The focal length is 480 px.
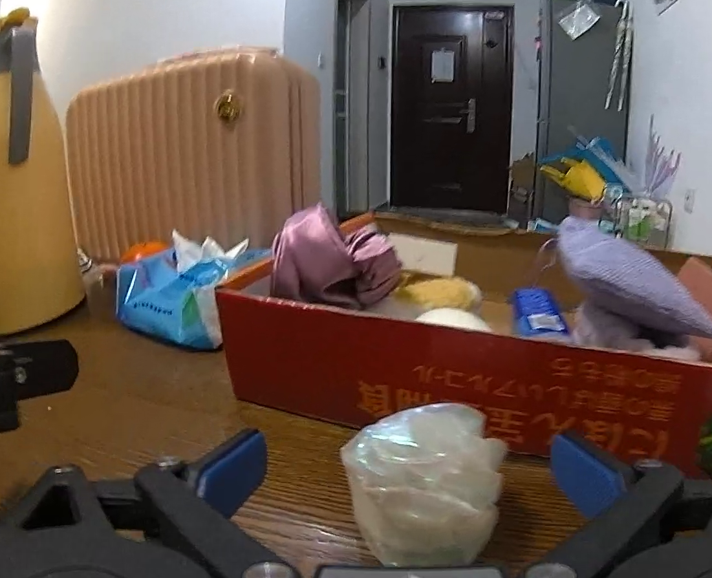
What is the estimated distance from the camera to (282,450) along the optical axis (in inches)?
9.32

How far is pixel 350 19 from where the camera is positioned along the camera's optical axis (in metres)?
3.62

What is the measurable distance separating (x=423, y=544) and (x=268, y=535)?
8.6cm

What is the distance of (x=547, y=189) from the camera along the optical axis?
2.76 metres

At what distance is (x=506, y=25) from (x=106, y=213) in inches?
177.27

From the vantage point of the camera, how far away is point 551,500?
0.19 metres

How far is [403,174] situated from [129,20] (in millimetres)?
3007

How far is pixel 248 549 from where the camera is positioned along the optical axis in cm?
6.2

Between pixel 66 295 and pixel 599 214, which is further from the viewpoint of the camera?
pixel 599 214

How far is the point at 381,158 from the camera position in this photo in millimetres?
4572

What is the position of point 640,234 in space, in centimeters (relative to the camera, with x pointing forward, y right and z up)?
(165.8, 111.1, 23.3)

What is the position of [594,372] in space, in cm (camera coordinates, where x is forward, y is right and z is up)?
(18.4, 10.0, -3.4)

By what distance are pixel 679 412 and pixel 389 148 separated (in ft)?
15.69

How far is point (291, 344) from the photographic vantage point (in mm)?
248

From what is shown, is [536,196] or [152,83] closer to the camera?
[152,83]

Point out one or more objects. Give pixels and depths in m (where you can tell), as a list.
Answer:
- white round ball [452, 320]
- pearly white scrunchie [424, 486]: 0.131 m
- lilac knitted pouch [631, 276]: 0.213 m
- red cardboard box [475, 372]: 0.209 m
- crumpled mauve satin cloth [333, 256]: 0.252 m

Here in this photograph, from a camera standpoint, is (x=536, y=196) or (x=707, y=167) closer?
(x=707, y=167)

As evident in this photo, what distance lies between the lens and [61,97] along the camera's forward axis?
3087mm
